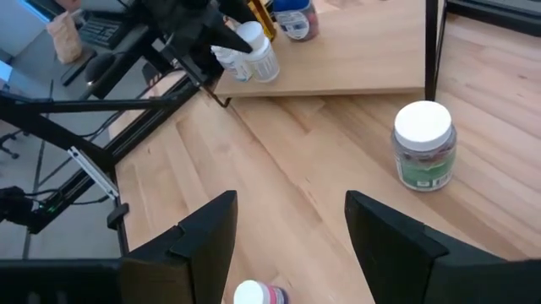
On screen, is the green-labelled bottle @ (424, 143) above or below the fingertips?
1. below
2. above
2
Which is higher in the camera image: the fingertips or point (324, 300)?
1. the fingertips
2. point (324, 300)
1
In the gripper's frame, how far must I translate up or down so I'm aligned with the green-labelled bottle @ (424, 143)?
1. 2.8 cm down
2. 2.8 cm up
1
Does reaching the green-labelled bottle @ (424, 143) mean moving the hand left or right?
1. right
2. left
1
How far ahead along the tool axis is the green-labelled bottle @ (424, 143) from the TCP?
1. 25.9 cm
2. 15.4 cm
2
